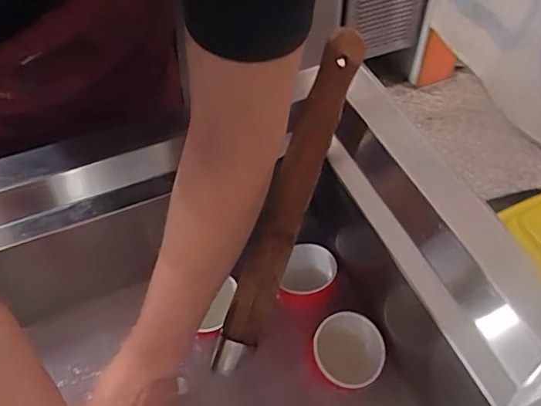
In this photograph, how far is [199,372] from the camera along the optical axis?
47.0 centimetres

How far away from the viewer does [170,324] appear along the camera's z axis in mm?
380

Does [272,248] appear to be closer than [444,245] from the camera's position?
No

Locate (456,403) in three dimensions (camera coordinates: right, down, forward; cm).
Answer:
(14.9, 16.1, 38.2)

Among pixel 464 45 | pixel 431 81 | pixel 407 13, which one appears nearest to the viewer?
pixel 464 45

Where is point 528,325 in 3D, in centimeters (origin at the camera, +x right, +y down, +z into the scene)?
(17.6, 8.3, 32.2)

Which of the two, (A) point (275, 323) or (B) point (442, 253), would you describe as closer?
(B) point (442, 253)

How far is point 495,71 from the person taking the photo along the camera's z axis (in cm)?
105.1

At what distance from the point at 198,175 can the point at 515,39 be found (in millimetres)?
891

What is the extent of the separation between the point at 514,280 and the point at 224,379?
0.913 ft

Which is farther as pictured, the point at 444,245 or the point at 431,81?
the point at 431,81

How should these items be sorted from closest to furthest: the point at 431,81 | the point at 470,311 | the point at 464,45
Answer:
1. the point at 470,311
2. the point at 464,45
3. the point at 431,81

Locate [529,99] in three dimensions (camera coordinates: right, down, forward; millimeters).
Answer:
(539, -216, 982)

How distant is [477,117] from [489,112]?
4.0 cm

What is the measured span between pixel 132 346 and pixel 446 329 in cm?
25.1

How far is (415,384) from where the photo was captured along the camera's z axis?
43.2 cm

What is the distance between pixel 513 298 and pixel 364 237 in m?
0.164

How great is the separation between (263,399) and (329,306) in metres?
0.113

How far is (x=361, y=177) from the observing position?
432 mm

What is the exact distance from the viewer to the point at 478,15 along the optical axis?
1051 millimetres

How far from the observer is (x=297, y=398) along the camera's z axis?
458 mm

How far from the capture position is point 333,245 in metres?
0.514

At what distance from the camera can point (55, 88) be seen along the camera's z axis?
0.482 metres
